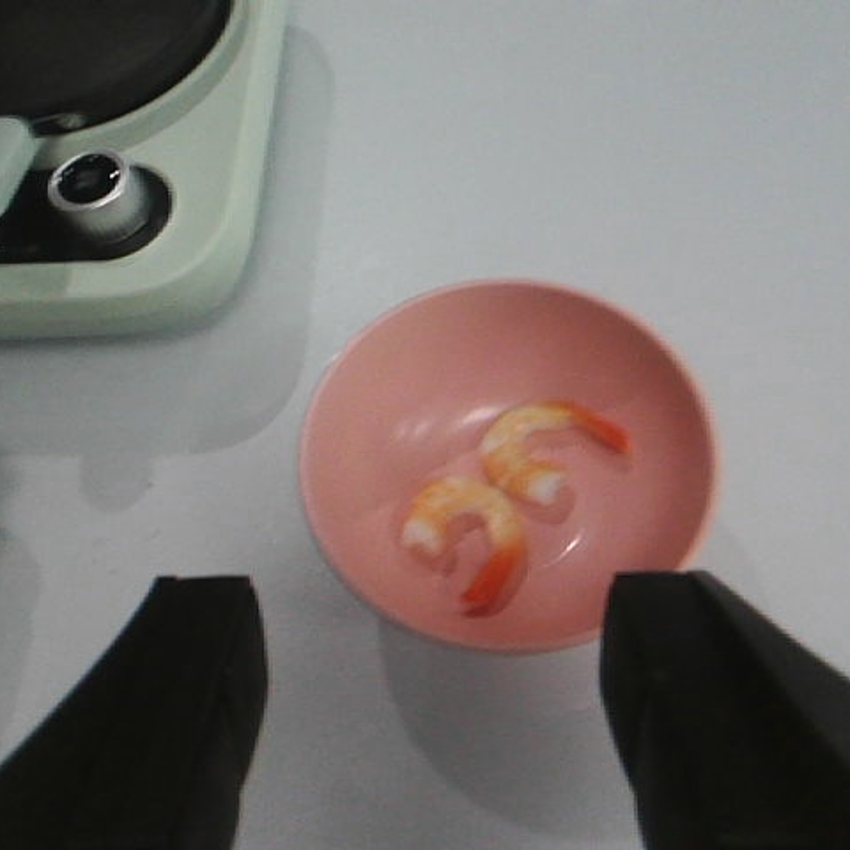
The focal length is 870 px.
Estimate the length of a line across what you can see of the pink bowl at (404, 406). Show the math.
Real size ≈ 13.4 cm
Edges: (353, 589), (655, 337)
Size in the image = √((655 − 353)² + (589 − 337)²) = 393 px
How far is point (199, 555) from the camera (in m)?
0.347
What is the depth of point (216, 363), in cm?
39.0
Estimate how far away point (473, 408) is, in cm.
35.0
